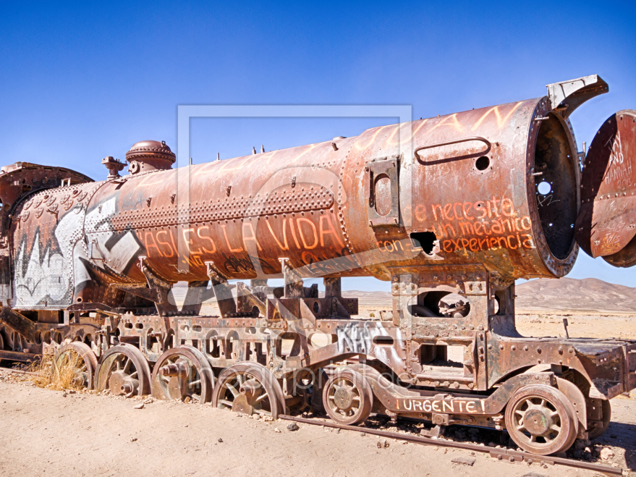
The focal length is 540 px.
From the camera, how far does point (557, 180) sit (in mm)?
6364

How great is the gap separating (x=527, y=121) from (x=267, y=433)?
178 inches

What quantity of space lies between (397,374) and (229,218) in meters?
3.02

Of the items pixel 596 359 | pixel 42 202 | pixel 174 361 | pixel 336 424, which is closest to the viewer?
pixel 596 359

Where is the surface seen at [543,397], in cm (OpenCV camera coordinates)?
(221, 156, 542)

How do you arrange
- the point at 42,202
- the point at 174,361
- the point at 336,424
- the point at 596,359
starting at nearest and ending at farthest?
the point at 596,359 < the point at 336,424 < the point at 174,361 < the point at 42,202

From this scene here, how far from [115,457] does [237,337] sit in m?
2.37

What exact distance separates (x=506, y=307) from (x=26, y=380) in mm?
8530

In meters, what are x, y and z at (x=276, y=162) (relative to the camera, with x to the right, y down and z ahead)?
(-0.56, -1.02, 7.35)

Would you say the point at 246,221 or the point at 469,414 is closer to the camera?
the point at 469,414

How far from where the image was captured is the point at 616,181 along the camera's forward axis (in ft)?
19.8

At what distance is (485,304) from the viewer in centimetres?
582

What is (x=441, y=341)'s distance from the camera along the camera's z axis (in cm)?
599

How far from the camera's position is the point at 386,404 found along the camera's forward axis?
248 inches

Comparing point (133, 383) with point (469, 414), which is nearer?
point (469, 414)

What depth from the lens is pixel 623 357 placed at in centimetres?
560

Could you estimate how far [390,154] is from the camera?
20.4 feet

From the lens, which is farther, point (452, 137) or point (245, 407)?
point (245, 407)

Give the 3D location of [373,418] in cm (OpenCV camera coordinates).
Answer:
(75, 245, 738)

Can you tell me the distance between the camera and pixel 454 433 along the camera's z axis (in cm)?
662

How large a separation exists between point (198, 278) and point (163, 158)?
295 cm

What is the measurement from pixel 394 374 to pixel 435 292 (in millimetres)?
1156

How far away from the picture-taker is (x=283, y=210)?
22.6ft
